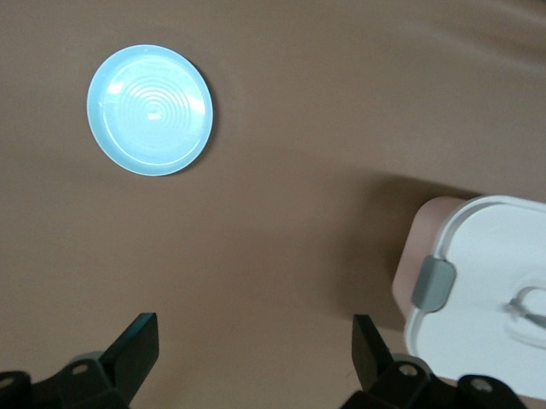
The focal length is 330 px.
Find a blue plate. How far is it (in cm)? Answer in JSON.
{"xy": [148, 98], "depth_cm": 48.9}
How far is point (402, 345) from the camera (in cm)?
57.2
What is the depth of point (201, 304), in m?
0.56
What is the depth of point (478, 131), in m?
0.50
